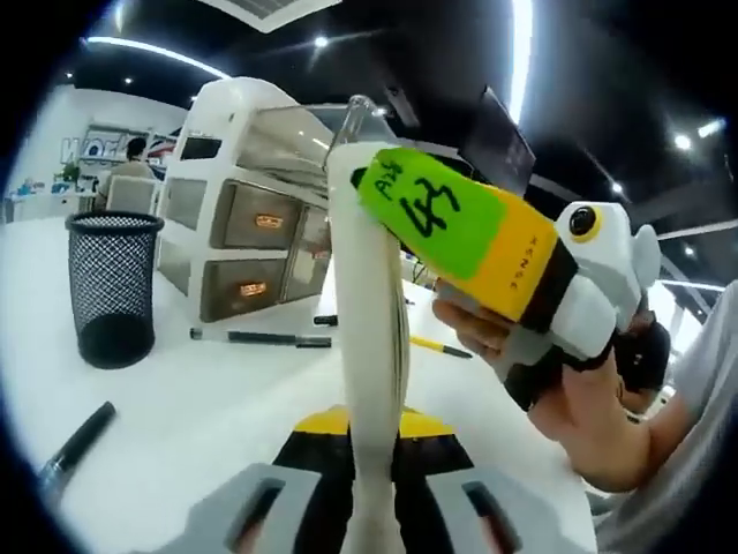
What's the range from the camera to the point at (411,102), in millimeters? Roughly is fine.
I'd say 2597 mm.

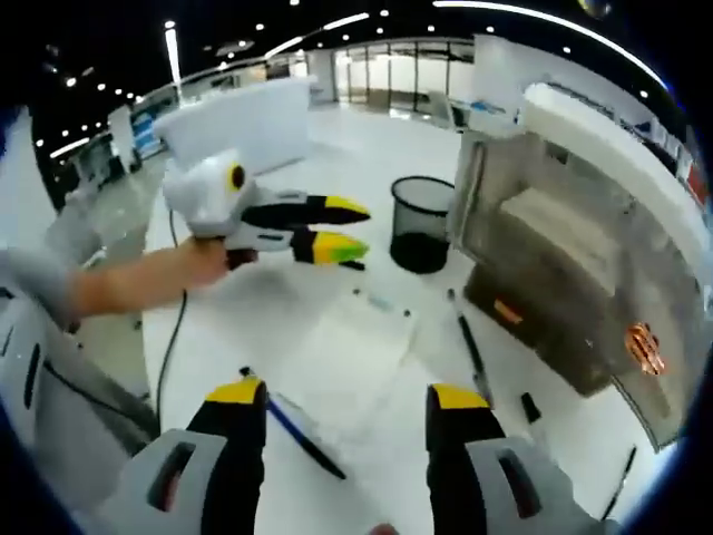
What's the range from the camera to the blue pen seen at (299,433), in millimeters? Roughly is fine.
I'd say 171 mm.

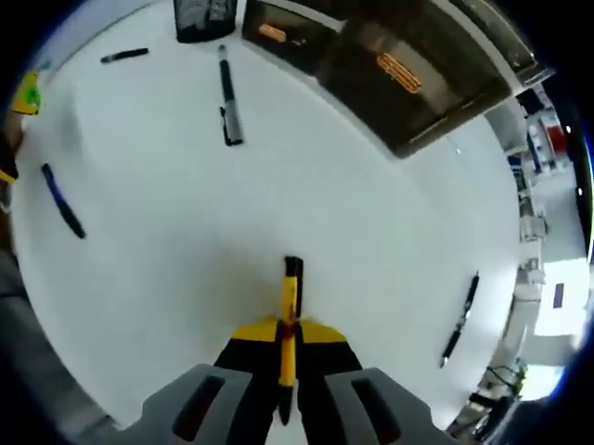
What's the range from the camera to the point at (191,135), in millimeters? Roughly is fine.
I'd say 122 mm.

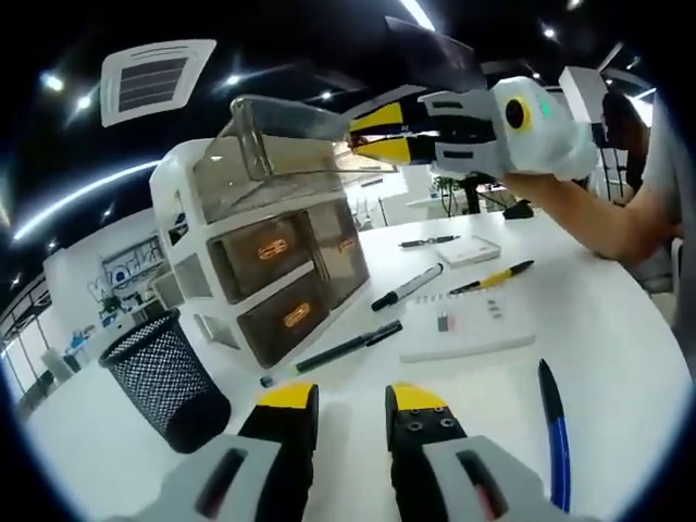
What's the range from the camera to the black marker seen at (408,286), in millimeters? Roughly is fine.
I'd say 288 mm.

